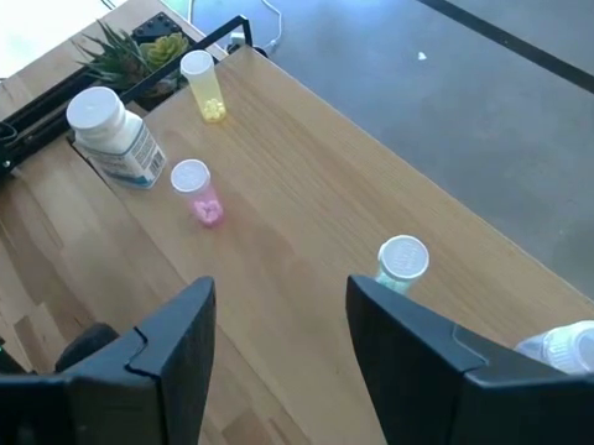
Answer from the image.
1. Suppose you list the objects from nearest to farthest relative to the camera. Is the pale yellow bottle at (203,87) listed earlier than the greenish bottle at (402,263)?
no
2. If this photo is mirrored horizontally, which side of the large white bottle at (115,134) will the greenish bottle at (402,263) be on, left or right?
left
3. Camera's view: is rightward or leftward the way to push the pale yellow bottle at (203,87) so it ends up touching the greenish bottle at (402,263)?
rightward
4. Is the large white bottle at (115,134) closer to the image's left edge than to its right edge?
yes
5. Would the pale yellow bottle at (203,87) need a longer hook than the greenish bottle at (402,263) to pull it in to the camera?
yes
